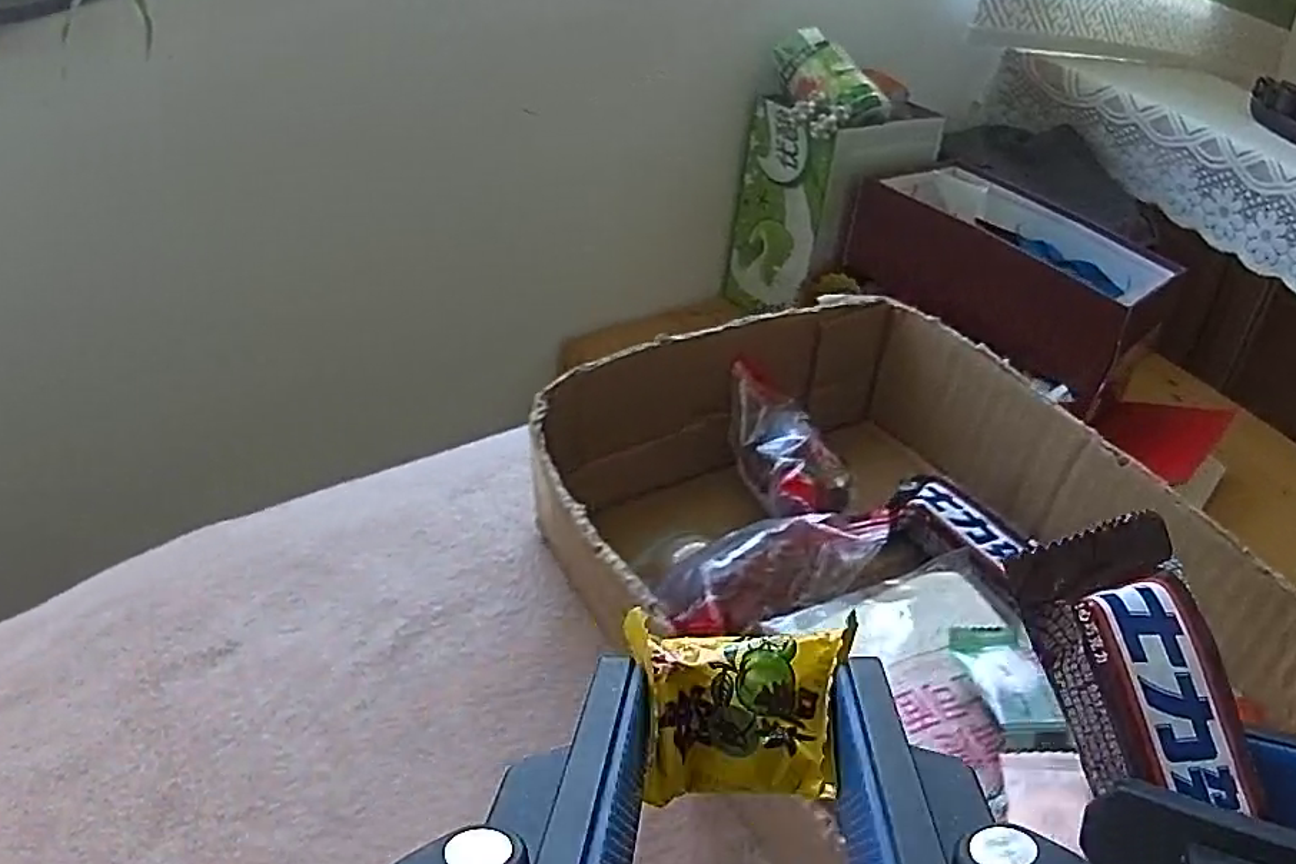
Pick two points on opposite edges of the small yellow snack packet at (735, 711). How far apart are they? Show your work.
Actual size ≈ 2.2 cm
Endpoints: (732, 795), (739, 637)
Size in pixels = √((739 - 732)² + (795 - 637)²) = 158 px
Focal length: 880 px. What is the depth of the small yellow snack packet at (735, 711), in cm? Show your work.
Distance = focal length × actual size / size in pixels = 880 × 2.2 / 158 = 12.3 cm
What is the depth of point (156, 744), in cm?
21.7
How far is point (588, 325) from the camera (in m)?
0.896
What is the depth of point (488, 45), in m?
0.647
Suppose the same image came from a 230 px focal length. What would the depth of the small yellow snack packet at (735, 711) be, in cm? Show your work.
Distance = focal length × actual size / size in pixels = 230 × 2.2 / 158 = 3.2 cm
